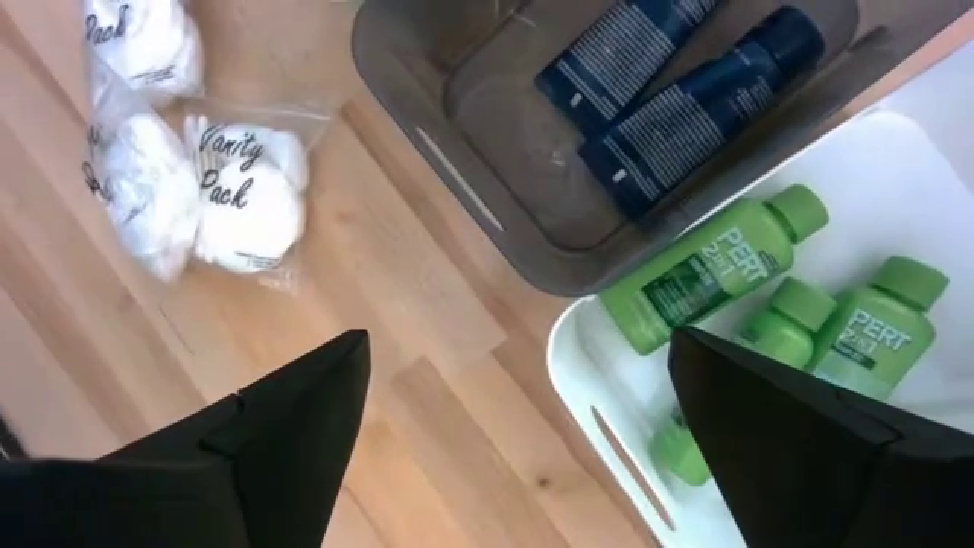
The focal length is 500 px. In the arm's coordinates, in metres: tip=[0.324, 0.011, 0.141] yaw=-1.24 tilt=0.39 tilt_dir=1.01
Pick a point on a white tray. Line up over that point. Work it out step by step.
White tray: at (874, 168)
Spot straight below the gripper: (563, 313)
Gap right in the image ≈ 0.131 m
Gap up in the image ≈ 0.060 m
Image right, in the arm's axes = (cos(yaw), sin(yaw)) = (cos(-1.24), sin(-1.24)) = (0.325, -0.946)
Image up, in the arm's axes = (-sin(yaw), cos(yaw)) = (0.946, 0.325)
Move = gap right × image right + gap up × image up = 0.131 × (0.325, -0.946) + 0.060 × (0.946, 0.325) = (0.099, -0.104) m
New position = tip + move = (0.324, 0.011) + (0.099, -0.104) = (0.423, -0.093) m
Length of the move = √(0.099² + (-0.104)²) = 0.144 m
Lined up already (within 0.02 m)? 0.144 ≥ 0.02, so no
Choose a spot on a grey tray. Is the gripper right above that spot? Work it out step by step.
Grey tray: at (451, 54)
Spot straight below the gripper: (563, 313)
Gap right in the image ≈ -0.064 m
Gap up in the image ≈ 0.120 m
Image right, in the arm's axes = (cos(yaw), sin(yaw)) = (cos(-1.24), sin(-1.24)) = (0.325, -0.946)
Image up, in the arm's axes = (-sin(yaw), cos(yaw)) = (0.946, 0.325)
Move = gap right × image right + gap up × image up = -0.064 × (0.325, -0.946) + 0.120 × (0.946, 0.325) = (0.093, 0.100) m
New position = tip + move = (0.324, 0.011) + (0.093, 0.100) = (0.417, 0.111) m
Length of the move = √(0.093² + 0.100²) = 0.137 m
Lined up (within 0.02 m)? 0.137 ≥ 0.02, so no
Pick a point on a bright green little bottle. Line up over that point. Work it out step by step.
Bright green little bottle: at (779, 329)
Spot straight below the gripper: (563, 313)
Gap right in the image ≈ 0.084 m
Gap up in the image ≈ -0.010 m
Image right, in the arm's axes = (cos(yaw), sin(yaw)) = (cos(-1.24), sin(-1.24)) = (0.325, -0.946)
Image up, in the arm's axes = (-sin(yaw), cos(yaw)) = (0.946, 0.325)
Move = gap right × image right + gap up × image up = 0.084 × (0.325, -0.946) + (-0.010) × (0.946, 0.325) = (0.018, -0.083) m
New position = tip + move = (0.324, 0.011) + (0.018, -0.083) = (0.342, -0.072) m
Length of the move = √(0.018² + (-0.083)²) = 0.085 m
Lined up already (within 0.02 m)? 0.085 ≥ 0.02, so no
